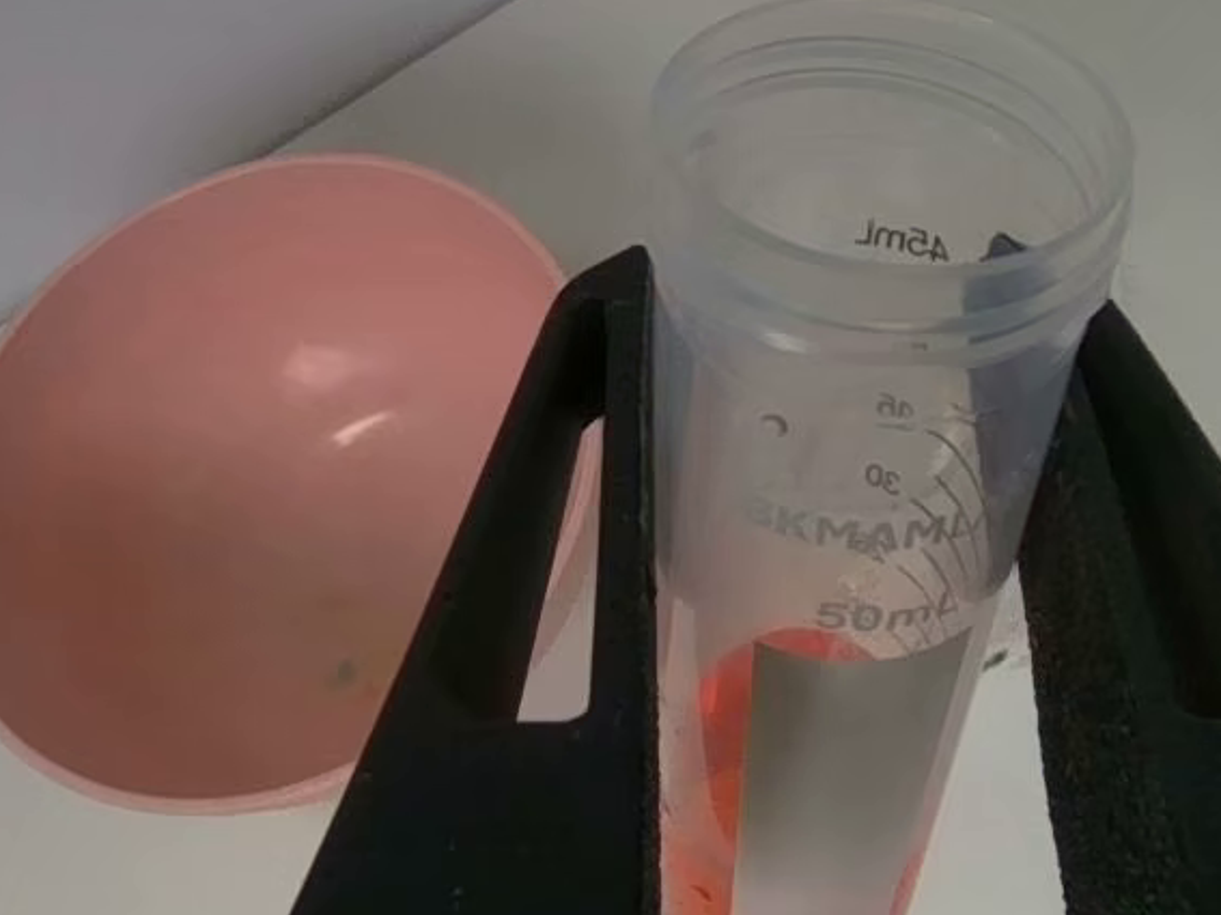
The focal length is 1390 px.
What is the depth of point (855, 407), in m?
0.10
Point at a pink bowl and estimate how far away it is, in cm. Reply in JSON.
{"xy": [233, 412], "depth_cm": 35.9}
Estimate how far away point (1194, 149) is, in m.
0.38
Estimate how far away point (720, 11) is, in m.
0.43
